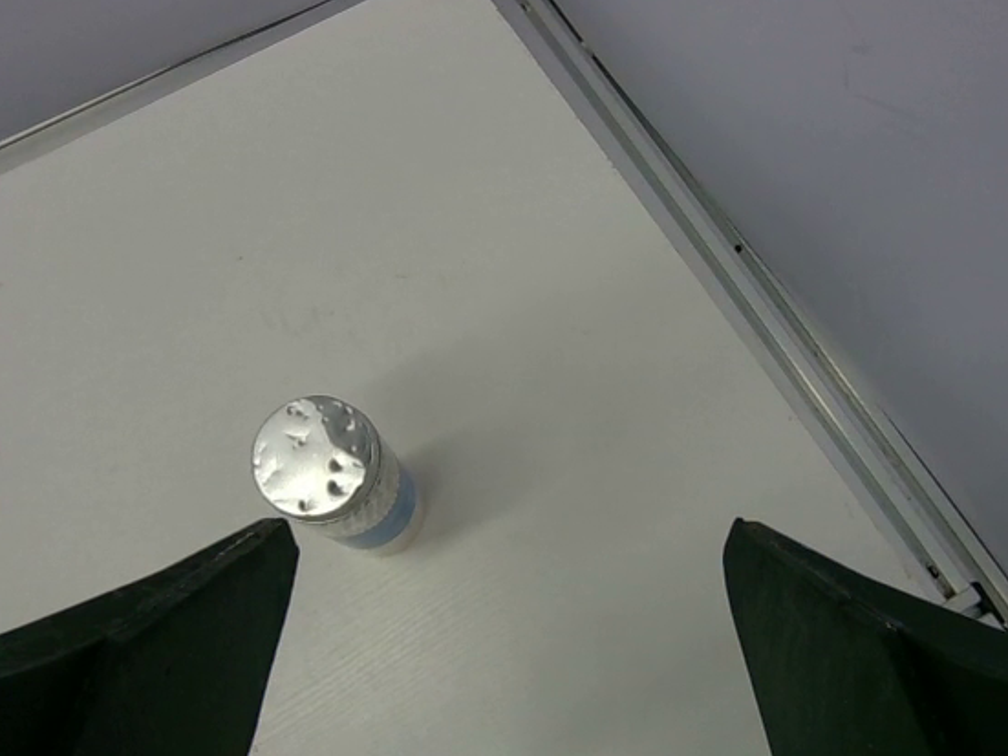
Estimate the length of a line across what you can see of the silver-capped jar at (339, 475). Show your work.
Actual size ≈ 5.3 cm
Opposite edges: (315, 525), (368, 419)
Size in the image = √((368 - 315)² + (525 - 419)²) = 119 px
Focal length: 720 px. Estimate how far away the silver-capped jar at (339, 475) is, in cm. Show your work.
Distance from the camera = focal length · actual size / size in the image = 720 · 5.3 / 119 = 32.1 cm
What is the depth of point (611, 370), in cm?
48.6
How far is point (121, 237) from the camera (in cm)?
53.3
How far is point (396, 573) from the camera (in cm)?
45.2
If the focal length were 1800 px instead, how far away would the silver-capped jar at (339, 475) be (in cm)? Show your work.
Distance from the camera = focal length · actual size / size in the image = 1800 · 5.3 / 119 = 80.2 cm
